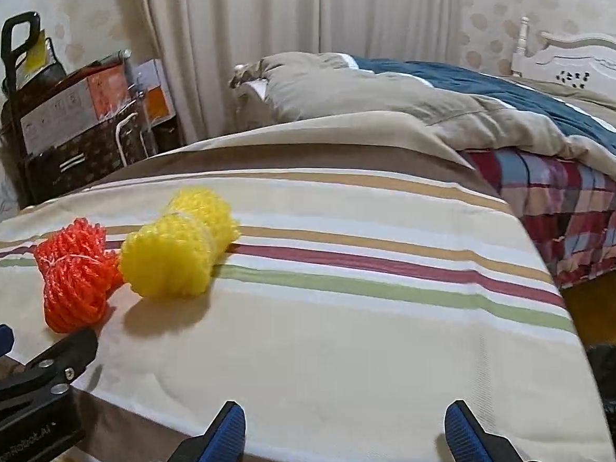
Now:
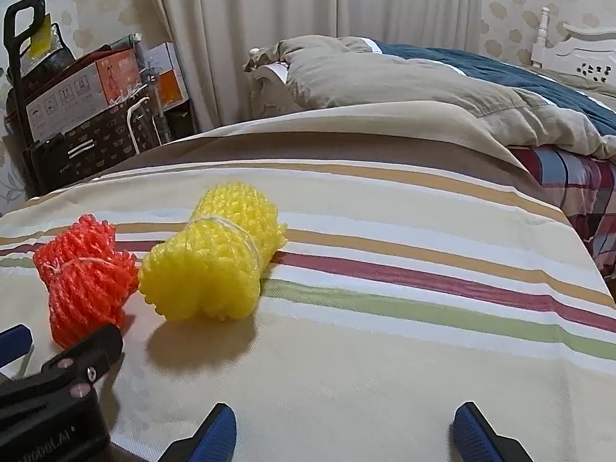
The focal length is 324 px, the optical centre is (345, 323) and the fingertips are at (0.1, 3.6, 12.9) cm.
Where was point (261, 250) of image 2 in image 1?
[214, 238]
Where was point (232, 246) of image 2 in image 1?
[188, 232]
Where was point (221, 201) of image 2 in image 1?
[184, 200]
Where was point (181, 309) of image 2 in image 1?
[150, 285]
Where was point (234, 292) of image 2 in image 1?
[190, 269]
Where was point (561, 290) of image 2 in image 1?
[490, 267]
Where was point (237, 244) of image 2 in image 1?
[193, 231]
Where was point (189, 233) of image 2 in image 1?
[157, 222]
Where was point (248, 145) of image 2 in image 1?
[219, 158]
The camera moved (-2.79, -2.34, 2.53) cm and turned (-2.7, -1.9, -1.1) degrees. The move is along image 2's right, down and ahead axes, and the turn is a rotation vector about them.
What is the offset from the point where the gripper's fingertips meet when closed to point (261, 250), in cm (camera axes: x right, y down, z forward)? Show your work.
Same point in image 1: (214, 238)
Lens distortion: too large to triangulate
Depth by eye ≈ 14.3 cm
Right of the camera ≈ -3.9 cm
Down from the camera ≈ -3.4 cm
Offset = (right, down, depth) - fingertips = (-3.9, -3.4, 14.3) - (0.1, 3.6, 12.9) = (-4.0, -7.0, 1.4) cm
If I closed now, would that point be between the fingertips? no
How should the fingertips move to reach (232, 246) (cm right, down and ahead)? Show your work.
Same point in image 1: (188, 232)
Lens distortion: too large to triangulate
Depth by eye ≈ 11.9 cm
Right of the camera ≈ -4.5 cm
Down from the camera ≈ -3.0 cm
Offset = (right, down, depth) - fingertips = (-4.5, -3.0, 11.9) - (0.1, 3.6, 12.9) = (-4.6, -6.6, -1.0) cm
If I closed now, would that point be between the fingertips? no
